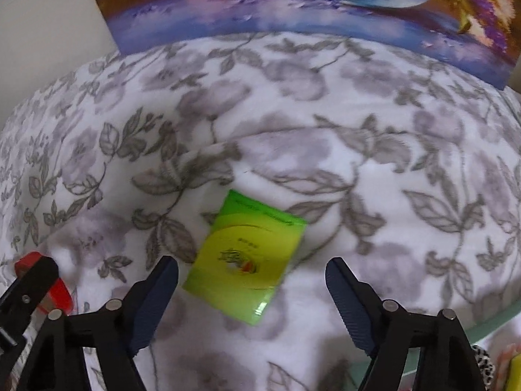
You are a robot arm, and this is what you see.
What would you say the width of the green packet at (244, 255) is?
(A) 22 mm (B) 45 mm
B
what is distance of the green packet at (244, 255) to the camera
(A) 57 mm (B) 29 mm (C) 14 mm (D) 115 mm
D
